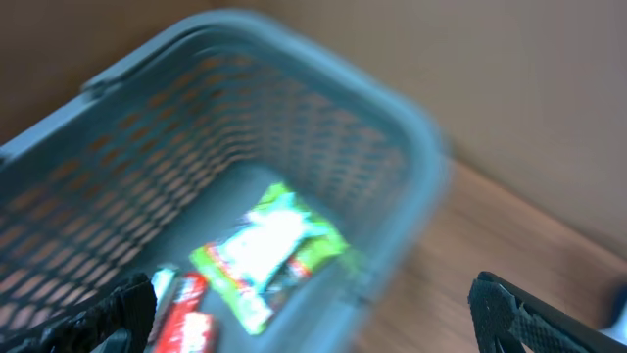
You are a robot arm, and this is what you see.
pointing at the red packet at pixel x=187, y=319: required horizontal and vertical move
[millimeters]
left 159, down 264
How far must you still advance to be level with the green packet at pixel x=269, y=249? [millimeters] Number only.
271
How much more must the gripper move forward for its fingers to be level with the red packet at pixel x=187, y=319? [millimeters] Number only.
209
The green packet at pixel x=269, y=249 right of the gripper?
no
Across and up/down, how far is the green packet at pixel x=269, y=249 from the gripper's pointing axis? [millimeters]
left 58, down 203
